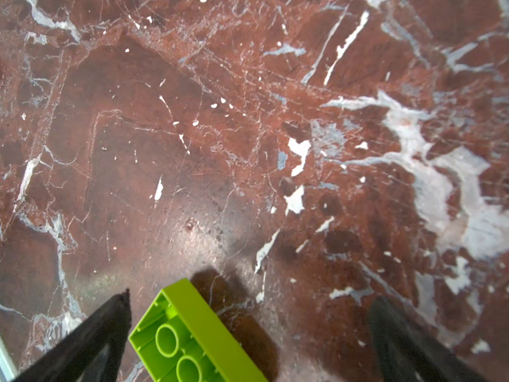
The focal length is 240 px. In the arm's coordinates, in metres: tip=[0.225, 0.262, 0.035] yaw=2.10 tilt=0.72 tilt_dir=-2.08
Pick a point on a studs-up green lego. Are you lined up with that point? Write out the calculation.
Studs-up green lego: pixel (184, 343)
Going straight down, the gripper lands at: (264, 285)
Offset right in the image ≈ -0.033 m
Offset up in the image ≈ -0.022 m
Image right, in the arm's axes = (cos(yaw), sin(yaw)) = (cos(2.10), sin(2.10)) = (-0.505, 0.863)
Image up, in the arm's axes = (-sin(yaw), cos(yaw)) = (-0.863, -0.505)
Move = offset right * image right + offset up * image up = -0.033 * (-0.505, 0.863) + (-0.022) * (-0.863, -0.505) = (0.036, -0.017) m
Target = tip + move = (0.225, 0.262) + (0.036, -0.017) = (0.261, 0.245) m
Distance to move = sqrt(0.036^2 + (-0.017)^2) = 0.040 m
Lined up (within 0.02 m)? 0.040 >= 0.02, so no
